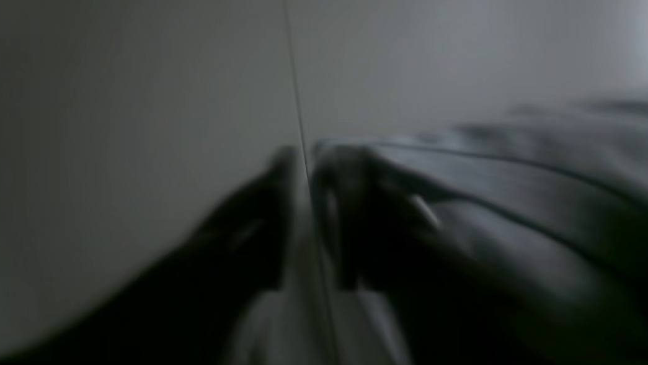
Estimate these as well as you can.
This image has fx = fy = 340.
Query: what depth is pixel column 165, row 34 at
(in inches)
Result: It's roughly 10.0in from the lens.
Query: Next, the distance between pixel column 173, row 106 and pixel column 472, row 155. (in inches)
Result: I'd say 7.8in.
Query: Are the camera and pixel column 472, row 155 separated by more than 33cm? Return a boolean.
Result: False
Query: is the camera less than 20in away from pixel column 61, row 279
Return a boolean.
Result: True
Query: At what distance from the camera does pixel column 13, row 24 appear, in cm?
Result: Roughly 28.8cm.
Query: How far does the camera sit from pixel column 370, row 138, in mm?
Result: About 204mm.
